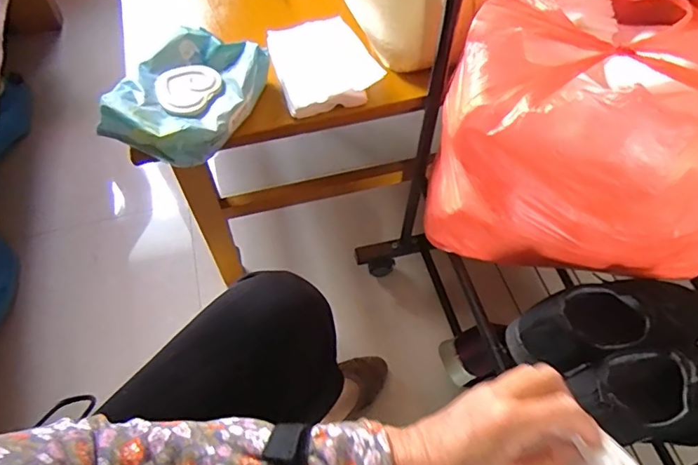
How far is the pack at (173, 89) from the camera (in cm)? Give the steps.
Opposite edges: (209, 32), (152, 159)
True span: about 17.1 cm
Span in the image = sqrt((209 - 152)^2 + (159 - 32)^2) = 139 px
Focal length: about 500 px
Depth = focal length * true span / span in the image = 500 * 17.1 / 139 = 61.5 cm
